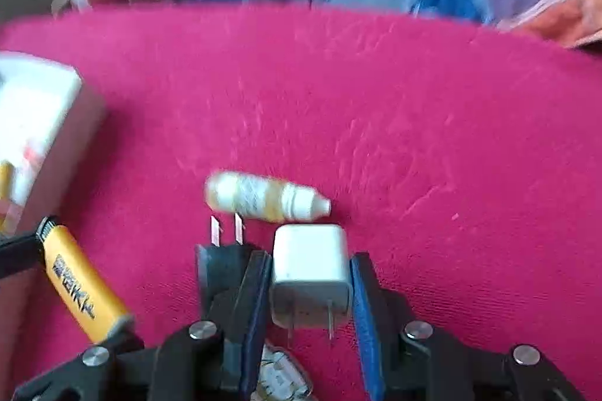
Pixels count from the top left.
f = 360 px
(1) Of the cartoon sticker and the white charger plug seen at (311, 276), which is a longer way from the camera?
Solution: The cartoon sticker lies farther out.
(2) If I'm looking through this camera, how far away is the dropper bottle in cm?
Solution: I'd estimate 16.6 centimetres.
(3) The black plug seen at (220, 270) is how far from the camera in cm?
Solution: It's 15.1 centimetres away.
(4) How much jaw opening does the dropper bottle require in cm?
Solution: Around 2.1 centimetres across.
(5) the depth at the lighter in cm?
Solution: Somewhere near 11.2 centimetres.
